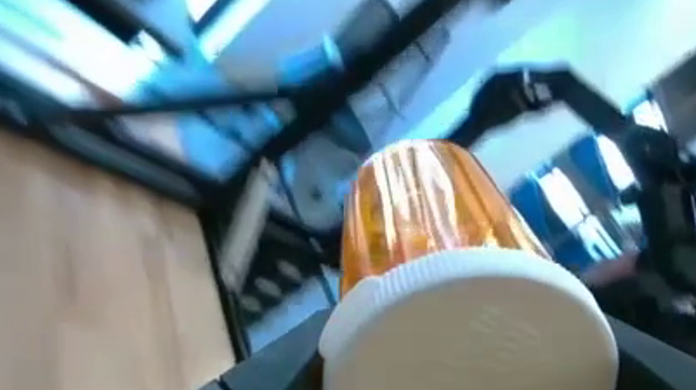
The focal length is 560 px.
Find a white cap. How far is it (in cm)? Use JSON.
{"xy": [467, 347], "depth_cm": 8.2}
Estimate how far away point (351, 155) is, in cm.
325.4
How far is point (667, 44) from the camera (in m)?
3.076
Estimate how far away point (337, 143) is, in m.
3.200
